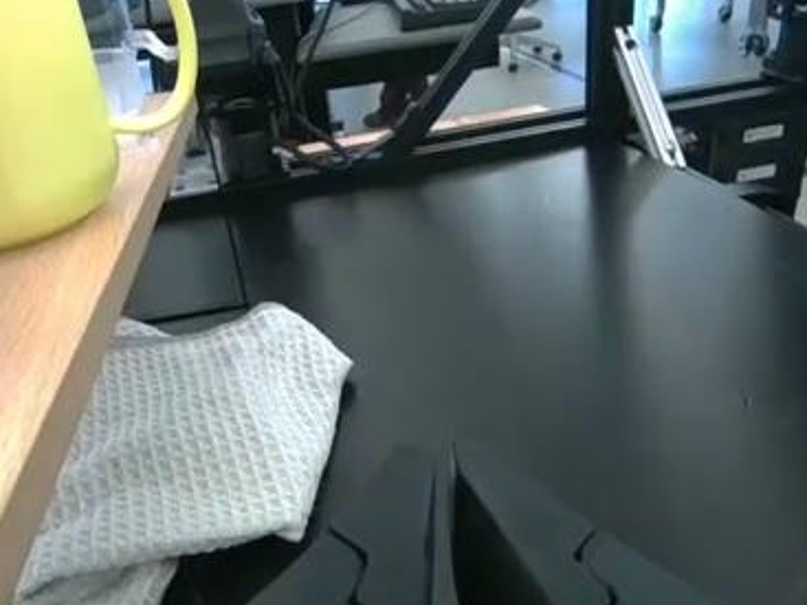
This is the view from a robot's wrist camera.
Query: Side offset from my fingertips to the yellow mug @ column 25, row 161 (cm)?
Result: About 11.4 cm left, I think.
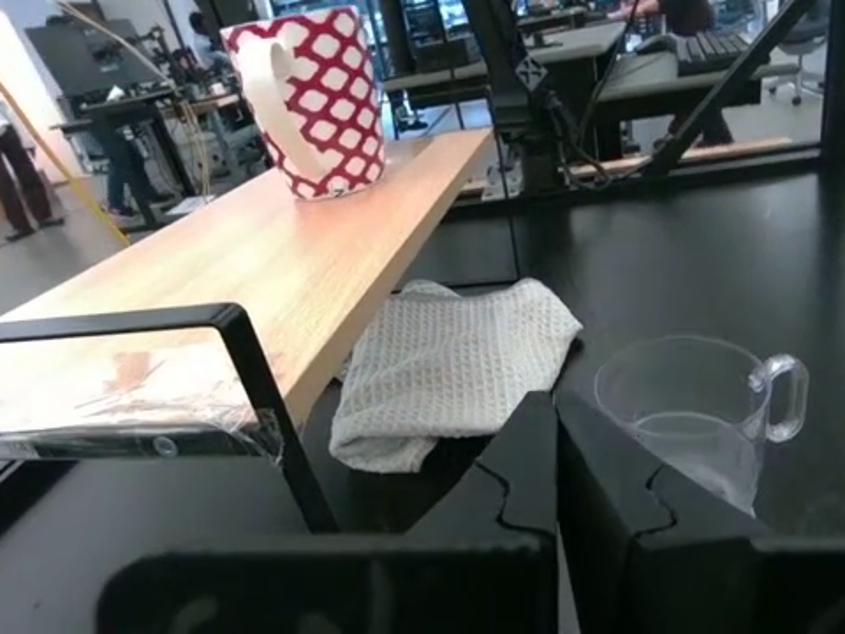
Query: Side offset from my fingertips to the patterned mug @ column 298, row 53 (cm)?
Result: About 12.4 cm left, I think.
